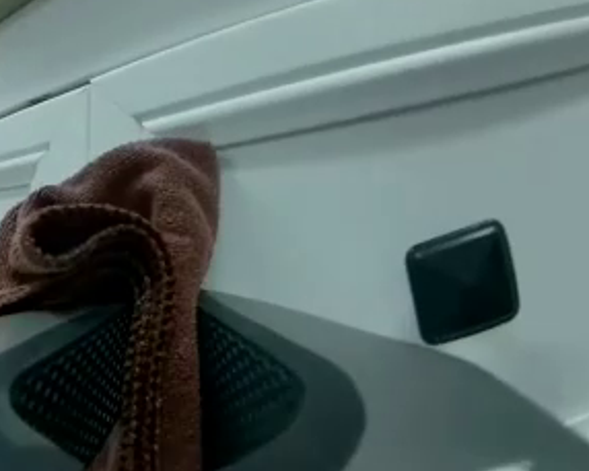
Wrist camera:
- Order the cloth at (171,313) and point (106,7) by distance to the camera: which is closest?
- the cloth at (171,313)
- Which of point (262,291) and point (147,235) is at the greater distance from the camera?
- point (262,291)
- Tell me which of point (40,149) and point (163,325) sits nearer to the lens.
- point (163,325)
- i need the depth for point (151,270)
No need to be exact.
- approximately 9 centimetres
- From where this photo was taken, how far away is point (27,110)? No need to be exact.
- approximately 13 centimetres
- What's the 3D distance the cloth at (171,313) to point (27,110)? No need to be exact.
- approximately 16 centimetres
